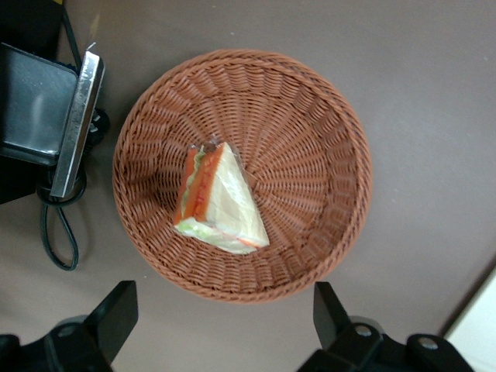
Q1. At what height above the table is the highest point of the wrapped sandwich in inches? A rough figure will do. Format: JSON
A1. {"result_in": 5}

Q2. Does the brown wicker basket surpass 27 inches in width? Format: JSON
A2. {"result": false}

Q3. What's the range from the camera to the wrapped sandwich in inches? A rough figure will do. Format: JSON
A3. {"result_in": 11}

